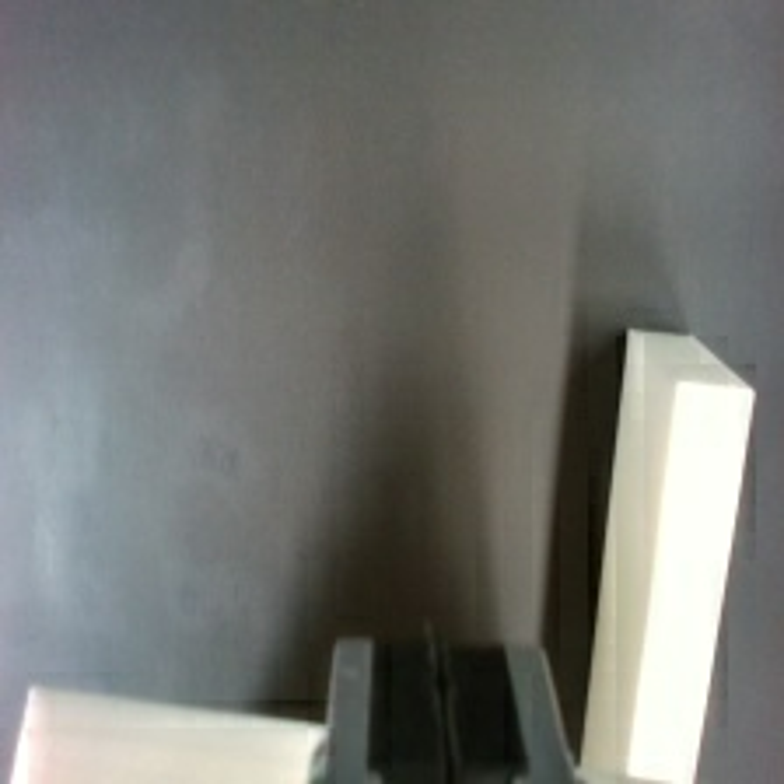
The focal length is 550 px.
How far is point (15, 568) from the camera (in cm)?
17.6
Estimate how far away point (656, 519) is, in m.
0.150
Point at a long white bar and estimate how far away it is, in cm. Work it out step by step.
Location: (684, 418)
Endpoints: (607, 552), (726, 564)
Size in the image = sqrt((726 - 607)^2 + (564 - 552)^2) = 120 px
Actual size ≈ 3.3 cm
Depth = focal length * actual size / size in the image = 550 * 3.3 / 120 = 15.1 cm
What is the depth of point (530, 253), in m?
0.164
